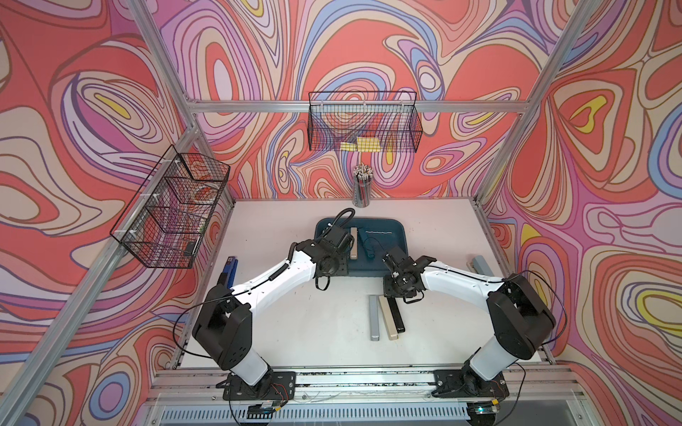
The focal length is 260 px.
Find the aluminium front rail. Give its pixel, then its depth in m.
(324, 397), 0.739 m
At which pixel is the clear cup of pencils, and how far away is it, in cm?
(362, 184), 109.3 cm
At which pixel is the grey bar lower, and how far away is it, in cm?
(373, 300), 87.9 cm
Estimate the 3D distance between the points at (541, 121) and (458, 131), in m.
0.26
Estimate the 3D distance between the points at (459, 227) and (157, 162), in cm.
112.1
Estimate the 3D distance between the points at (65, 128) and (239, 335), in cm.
54.7
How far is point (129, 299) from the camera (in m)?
0.68
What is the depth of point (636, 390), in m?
0.60
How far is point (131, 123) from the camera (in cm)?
68.2
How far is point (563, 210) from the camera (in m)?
0.79
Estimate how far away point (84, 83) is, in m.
0.56
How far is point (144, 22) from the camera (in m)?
0.71
